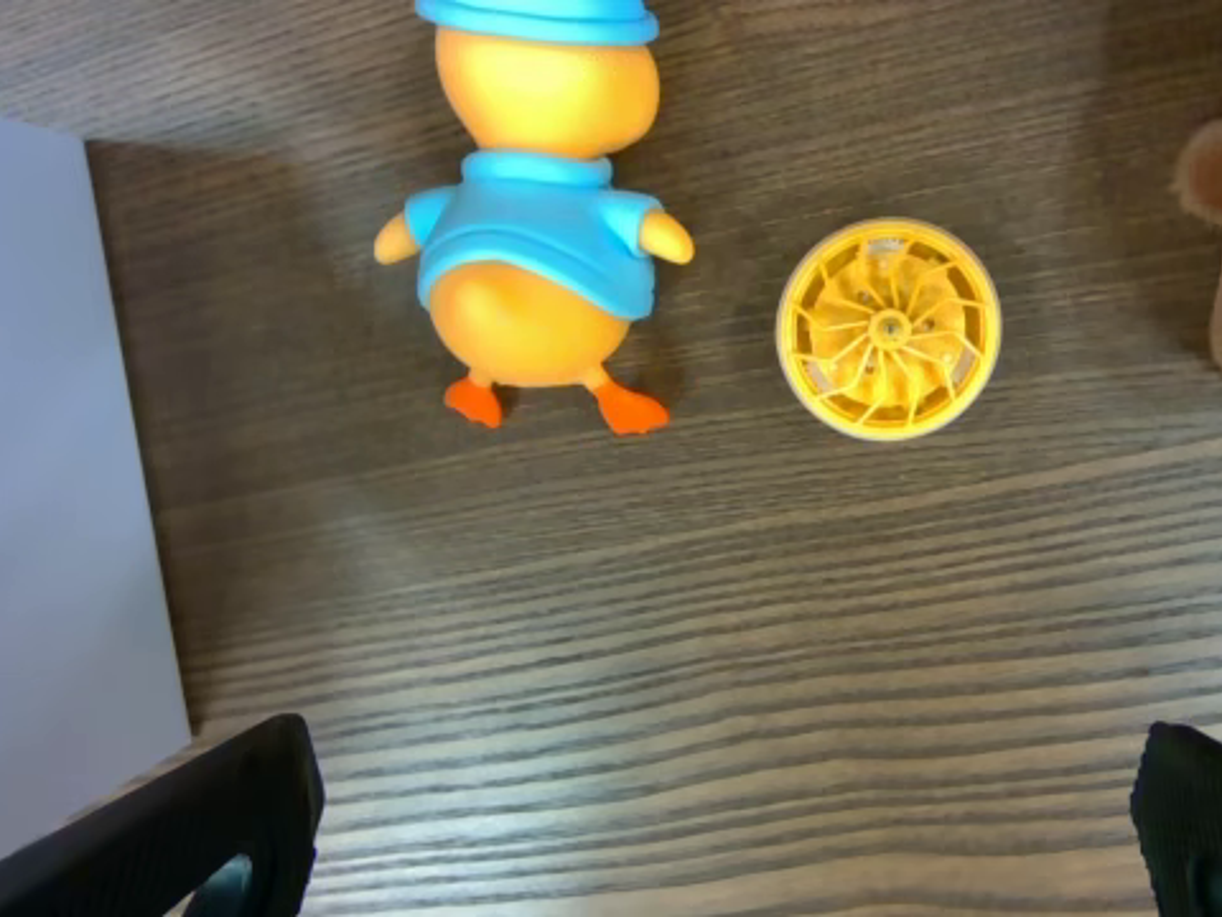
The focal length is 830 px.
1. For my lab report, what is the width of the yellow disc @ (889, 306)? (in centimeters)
Approximately 5.1 centimeters.
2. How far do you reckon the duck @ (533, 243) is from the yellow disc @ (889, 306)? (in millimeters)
Approximately 82 millimeters.
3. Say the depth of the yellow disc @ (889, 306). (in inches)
Approximately 7.5 inches.
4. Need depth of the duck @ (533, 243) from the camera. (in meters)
Approximately 0.181 meters.
